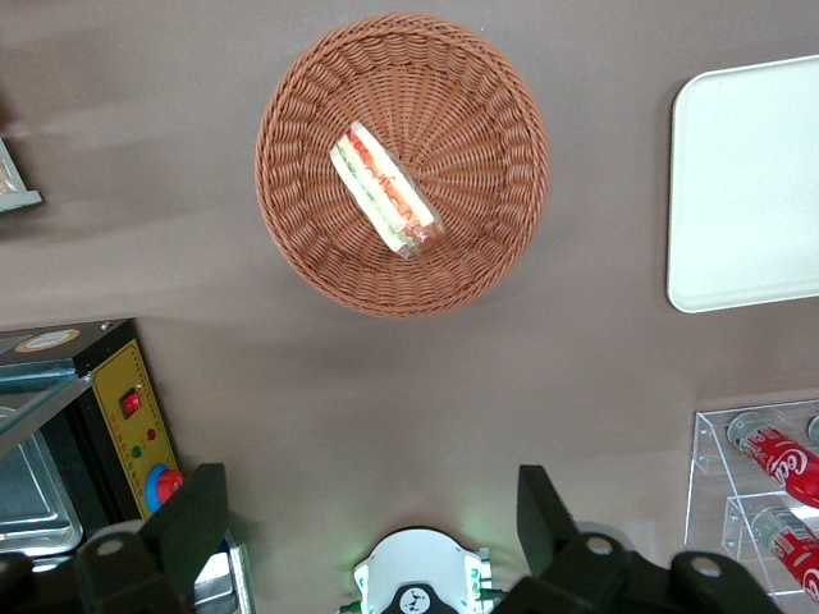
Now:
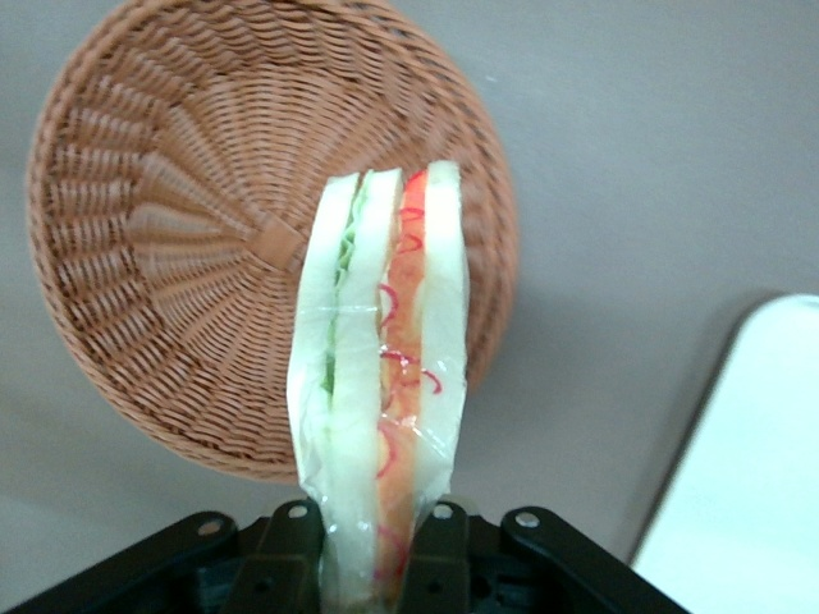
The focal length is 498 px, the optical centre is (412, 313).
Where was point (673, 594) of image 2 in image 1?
[697, 281]
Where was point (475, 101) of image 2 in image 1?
[491, 47]
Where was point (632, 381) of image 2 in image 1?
[626, 167]
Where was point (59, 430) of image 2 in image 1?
[303, 355]
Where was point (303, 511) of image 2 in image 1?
on the gripper
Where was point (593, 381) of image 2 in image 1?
[604, 177]
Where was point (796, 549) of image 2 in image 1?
[752, 222]
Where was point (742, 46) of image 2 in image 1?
out of view
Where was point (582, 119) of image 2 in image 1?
[542, 29]
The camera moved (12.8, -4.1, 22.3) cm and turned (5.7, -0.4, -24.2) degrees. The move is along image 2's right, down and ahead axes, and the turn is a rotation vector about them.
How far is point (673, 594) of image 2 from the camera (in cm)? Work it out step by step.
In image 1: (697, 281)
Lens distortion: small
With the camera's turn undone = (697, 281) rotated by (-5.7, 0.4, 24.2) degrees = (682, 451)
Shift in y = 451 - 594 = -143 px
Pixels from centre = 451 - 313 = 138 px
Depth = (focal length * move down - pixels from centre * move ahead) / shift = (498 * (-4.1) - 138 * 22.3) / (-143) = (-2041.8 - 3077.4) / (-143) = -5119.2 / (-143) = 35.8 cm
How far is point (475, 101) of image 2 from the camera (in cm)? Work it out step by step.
In image 1: (491, 47)
Lens distortion: small
With the camera's turn undone = (491, 47) rotated by (-5.7, 0.4, 24.2) degrees = (579, 159)
Shift in x = 579 - 475 = 104 px
Pixels from centre = 579 - 412 = 167 px
Depth = (focal length * move right - pixels from centre * move ahead) / shift = (498 * 12.8 - 167 * 22.3) / 104 = (6374.4 - 3724.1) / 104 = 2650.3 / 104 = 25.5 cm
